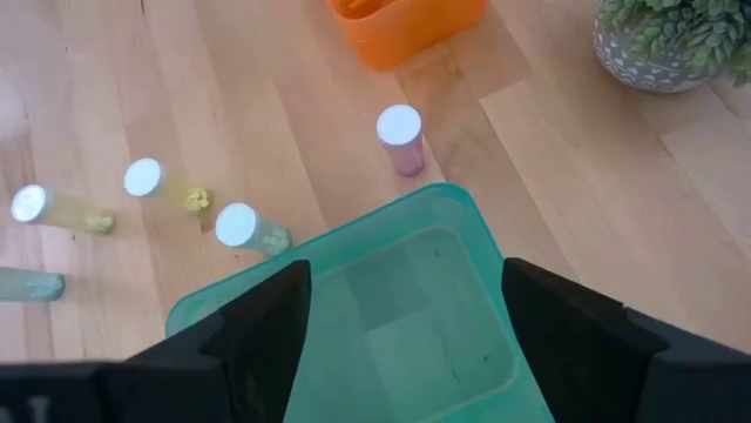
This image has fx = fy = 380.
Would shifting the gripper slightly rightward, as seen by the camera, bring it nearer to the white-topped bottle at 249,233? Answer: no
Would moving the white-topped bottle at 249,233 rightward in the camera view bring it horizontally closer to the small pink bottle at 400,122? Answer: yes
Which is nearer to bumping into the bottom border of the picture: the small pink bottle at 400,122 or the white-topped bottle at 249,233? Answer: the white-topped bottle
